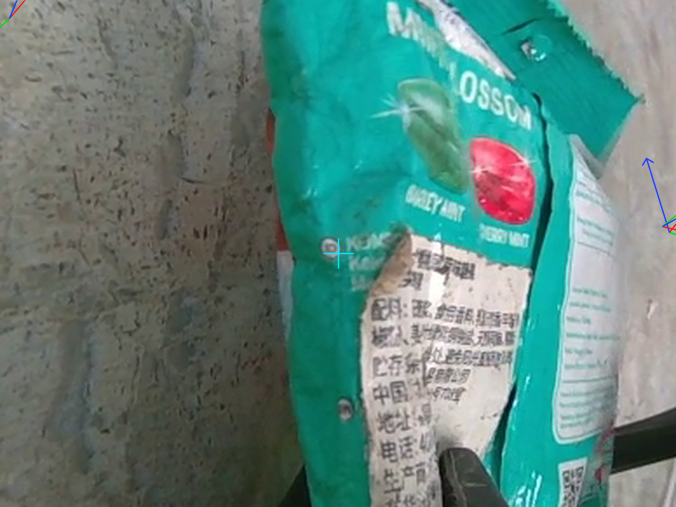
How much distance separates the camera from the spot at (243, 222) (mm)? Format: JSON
{"result_mm": 96}

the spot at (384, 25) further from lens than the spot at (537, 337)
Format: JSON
{"result": false}

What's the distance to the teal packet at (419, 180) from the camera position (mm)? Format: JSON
{"result_mm": 75}

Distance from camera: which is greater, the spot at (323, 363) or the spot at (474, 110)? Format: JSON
{"result": "spot at (474, 110)"}

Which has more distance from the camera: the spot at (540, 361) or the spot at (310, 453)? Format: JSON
{"result": "spot at (540, 361)"}

